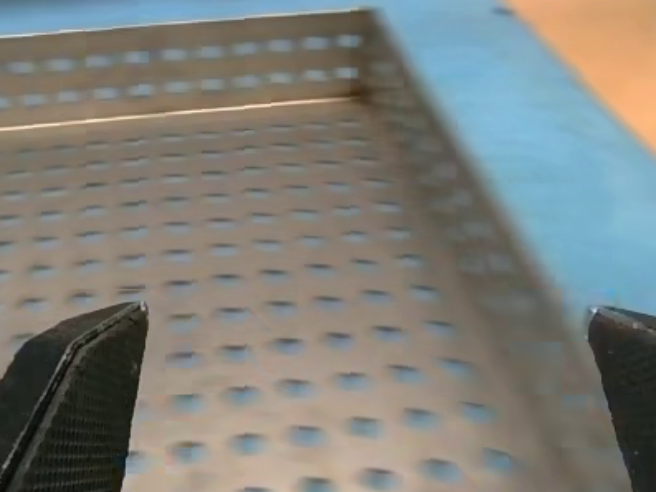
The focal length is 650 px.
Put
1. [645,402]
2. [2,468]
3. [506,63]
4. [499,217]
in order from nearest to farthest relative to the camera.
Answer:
[2,468] < [645,402] < [499,217] < [506,63]

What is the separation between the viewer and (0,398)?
0.07 m

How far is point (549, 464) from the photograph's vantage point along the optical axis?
14.9cm

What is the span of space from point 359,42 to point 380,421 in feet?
0.57

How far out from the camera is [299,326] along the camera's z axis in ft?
0.59

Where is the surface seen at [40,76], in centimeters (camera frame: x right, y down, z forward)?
(-11.5, -6.8, 25.5)

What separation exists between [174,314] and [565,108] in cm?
18.5

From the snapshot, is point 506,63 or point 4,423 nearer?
point 4,423

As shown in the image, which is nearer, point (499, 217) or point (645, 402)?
point (645, 402)

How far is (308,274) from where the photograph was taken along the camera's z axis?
0.20 m

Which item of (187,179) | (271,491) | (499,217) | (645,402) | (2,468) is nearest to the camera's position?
(2,468)

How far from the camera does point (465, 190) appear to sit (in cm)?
21.5

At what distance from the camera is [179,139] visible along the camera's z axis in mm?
256

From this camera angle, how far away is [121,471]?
8.6 centimetres

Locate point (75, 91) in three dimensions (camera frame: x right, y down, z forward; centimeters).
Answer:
(-10.2, -6.2, 25.9)

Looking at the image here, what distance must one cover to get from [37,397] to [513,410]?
0.402 ft

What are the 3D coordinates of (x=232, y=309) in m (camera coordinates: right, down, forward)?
(-0.028, 0.019, 0.185)

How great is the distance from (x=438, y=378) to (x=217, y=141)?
135 mm

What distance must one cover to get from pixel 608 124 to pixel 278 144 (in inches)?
5.18

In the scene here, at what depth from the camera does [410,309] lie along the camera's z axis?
0.613 ft

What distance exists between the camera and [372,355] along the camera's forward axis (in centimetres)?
17.4

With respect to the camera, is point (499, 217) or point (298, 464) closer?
point (298, 464)

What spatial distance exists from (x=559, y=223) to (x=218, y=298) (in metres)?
0.11
